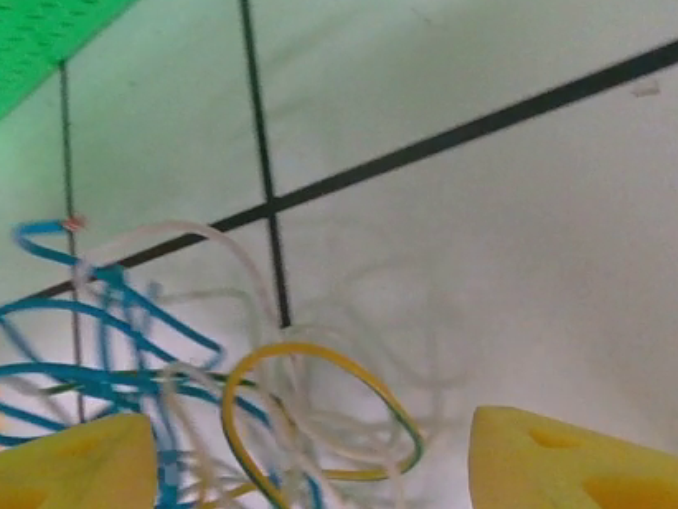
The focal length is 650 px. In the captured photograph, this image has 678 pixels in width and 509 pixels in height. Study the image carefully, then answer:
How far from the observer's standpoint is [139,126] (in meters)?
0.198

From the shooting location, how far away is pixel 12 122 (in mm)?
260

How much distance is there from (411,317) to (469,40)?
0.055 m

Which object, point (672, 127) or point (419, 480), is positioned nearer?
point (672, 127)

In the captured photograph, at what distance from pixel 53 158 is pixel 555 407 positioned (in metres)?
0.197

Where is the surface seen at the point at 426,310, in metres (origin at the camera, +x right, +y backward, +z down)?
(0.017, -0.130, 0.011)

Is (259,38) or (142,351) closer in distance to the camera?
(259,38)

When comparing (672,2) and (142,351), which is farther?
(142,351)

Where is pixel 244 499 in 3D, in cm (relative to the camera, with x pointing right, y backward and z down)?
(-2.3, -16.0, 5.9)

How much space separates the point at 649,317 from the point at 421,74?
2.44 inches

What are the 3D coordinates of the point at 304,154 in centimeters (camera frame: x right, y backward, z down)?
(-0.8, -15.2, -2.4)

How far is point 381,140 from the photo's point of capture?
138 mm

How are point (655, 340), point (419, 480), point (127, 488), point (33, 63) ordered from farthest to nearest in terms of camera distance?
point (33, 63) → point (419, 480) → point (655, 340) → point (127, 488)

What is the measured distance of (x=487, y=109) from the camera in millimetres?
122

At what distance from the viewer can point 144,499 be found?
9.0 centimetres

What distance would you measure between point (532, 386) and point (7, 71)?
195 mm

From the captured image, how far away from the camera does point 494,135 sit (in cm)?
12.1

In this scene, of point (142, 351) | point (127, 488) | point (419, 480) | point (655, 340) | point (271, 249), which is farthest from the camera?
point (142, 351)

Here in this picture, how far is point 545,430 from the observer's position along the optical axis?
86 mm

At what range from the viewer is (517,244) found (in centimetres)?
11.8

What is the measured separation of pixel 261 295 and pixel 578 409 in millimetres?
77

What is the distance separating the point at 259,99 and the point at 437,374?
0.267ft

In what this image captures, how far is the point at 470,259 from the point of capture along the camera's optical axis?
0.406 feet
